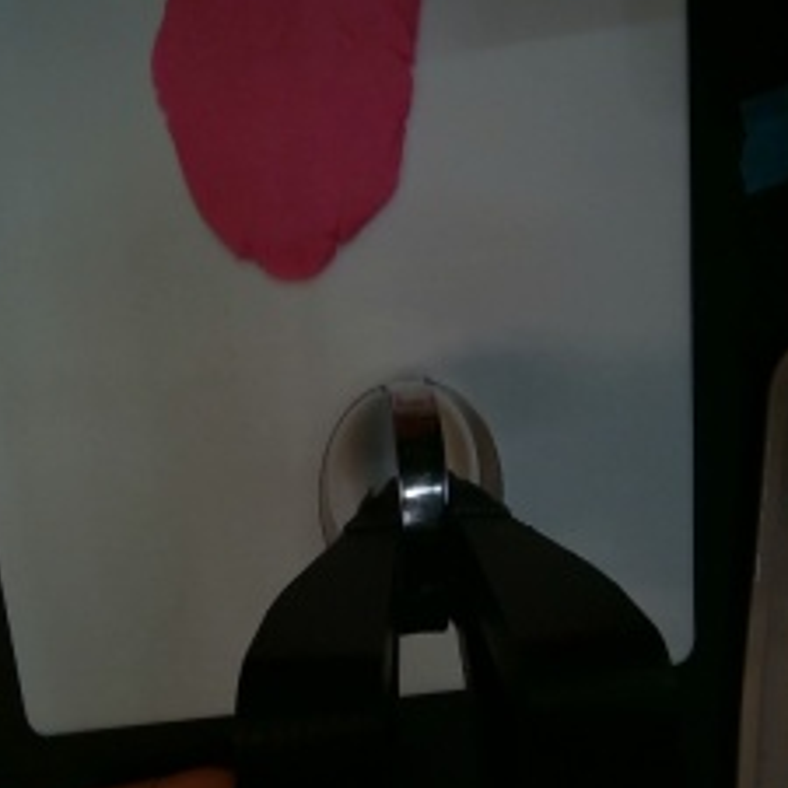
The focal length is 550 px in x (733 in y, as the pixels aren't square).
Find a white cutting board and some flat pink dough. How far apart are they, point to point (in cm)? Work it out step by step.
White cutting board: at (576, 208), depth ~ 18.8 cm
Flat pink dough: at (288, 138), depth ~ 18.7 cm
Offset in the image plane ~ 10.0 cm
Depth offset = 18.8 - 18.7 = 0.1 cm
Total distance = sqrt(offset in the image plane**2 + depth offset**2) = sqrt(10.0**2 + 0.1**2) = 10.0 cm
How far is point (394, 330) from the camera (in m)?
0.195
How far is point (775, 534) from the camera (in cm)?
20.2
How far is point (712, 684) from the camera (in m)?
0.210
